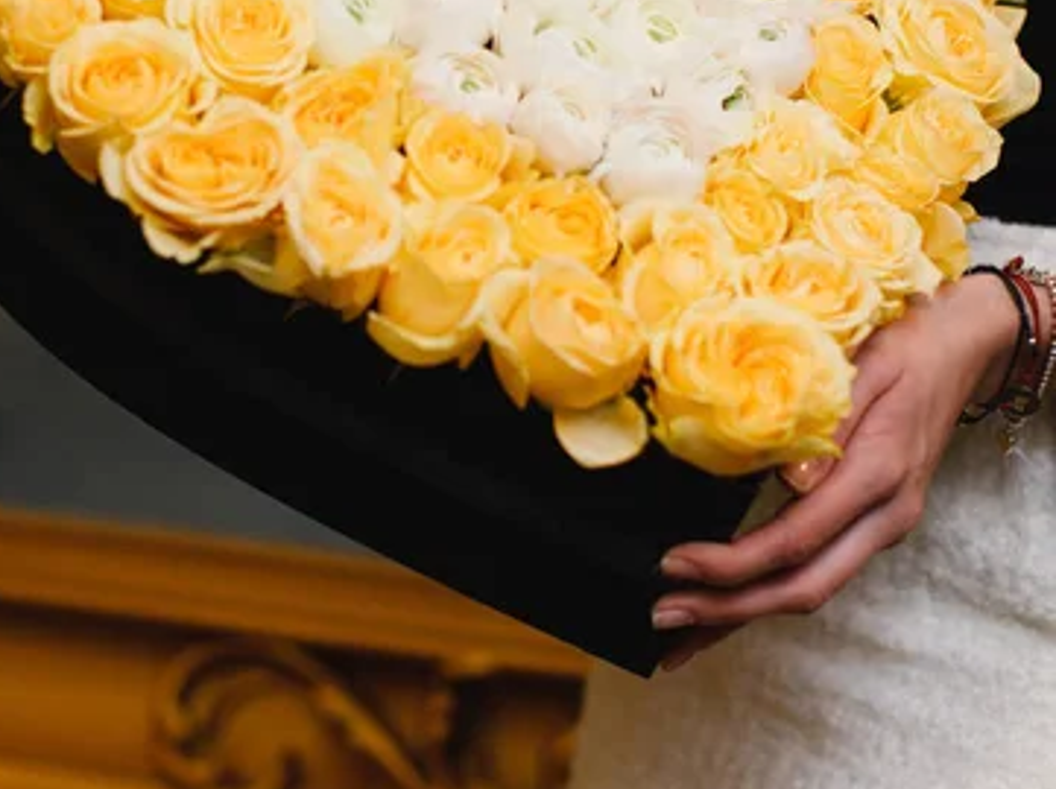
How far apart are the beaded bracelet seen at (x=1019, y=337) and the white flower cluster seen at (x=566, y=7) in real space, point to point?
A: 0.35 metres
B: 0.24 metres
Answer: B
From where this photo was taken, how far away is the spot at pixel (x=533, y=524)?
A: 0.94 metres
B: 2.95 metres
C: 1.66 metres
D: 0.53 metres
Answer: A
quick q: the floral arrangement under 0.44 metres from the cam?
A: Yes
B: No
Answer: B
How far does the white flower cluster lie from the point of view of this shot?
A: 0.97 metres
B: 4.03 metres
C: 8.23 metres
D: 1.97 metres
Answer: A
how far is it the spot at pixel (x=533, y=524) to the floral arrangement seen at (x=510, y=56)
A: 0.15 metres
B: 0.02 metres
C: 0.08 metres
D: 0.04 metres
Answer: A
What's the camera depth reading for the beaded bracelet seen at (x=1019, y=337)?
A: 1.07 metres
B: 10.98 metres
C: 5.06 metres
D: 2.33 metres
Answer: A
